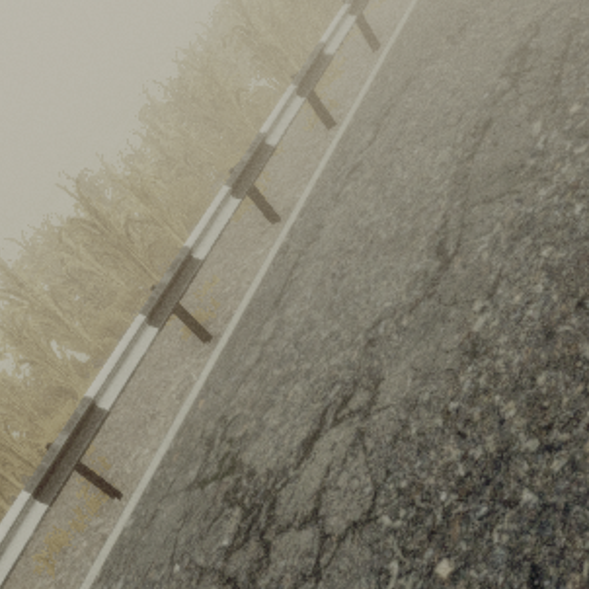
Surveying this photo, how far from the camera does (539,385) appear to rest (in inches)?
144

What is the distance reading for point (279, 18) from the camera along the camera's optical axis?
1154cm

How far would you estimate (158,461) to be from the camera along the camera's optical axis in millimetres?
5538

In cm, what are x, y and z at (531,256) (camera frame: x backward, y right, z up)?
(-448, 153, 22)

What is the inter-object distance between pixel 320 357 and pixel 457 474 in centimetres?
179

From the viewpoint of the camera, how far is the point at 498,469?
3399 millimetres

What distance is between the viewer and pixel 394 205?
6.16 m

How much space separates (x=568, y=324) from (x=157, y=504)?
3.36 meters

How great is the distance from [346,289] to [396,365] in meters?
1.30

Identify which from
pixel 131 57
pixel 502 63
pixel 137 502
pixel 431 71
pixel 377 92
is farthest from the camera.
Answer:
pixel 131 57

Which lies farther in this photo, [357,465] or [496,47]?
[496,47]

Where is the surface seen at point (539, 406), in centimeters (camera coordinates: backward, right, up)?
(-355, 128, -63)

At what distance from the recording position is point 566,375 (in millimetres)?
3604

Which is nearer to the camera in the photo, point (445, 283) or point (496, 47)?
point (445, 283)

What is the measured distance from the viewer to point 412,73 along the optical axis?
329 inches

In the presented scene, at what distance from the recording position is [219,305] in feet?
24.2

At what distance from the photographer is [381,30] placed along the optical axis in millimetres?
11181

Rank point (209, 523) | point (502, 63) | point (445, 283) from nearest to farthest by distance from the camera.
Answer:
point (209, 523)
point (445, 283)
point (502, 63)

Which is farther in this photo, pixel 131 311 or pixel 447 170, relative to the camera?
pixel 131 311

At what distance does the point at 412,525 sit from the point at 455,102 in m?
4.82

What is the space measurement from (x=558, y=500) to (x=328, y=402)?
1832 millimetres

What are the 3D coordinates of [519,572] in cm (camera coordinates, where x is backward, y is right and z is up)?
(-293, 101, -129)
